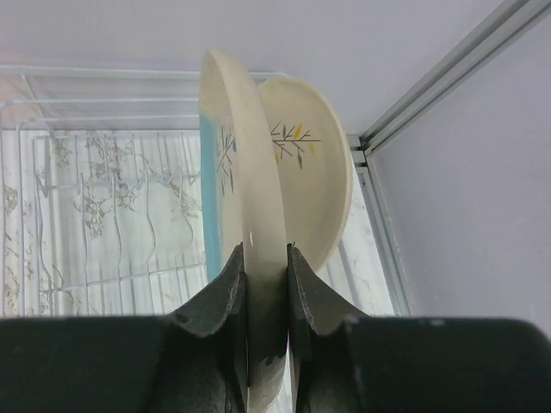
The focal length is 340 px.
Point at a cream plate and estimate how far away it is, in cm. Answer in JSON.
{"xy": [308, 138], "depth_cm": 30.1}
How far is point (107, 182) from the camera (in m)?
0.400
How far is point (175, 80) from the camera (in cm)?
36.0
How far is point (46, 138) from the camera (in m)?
0.394
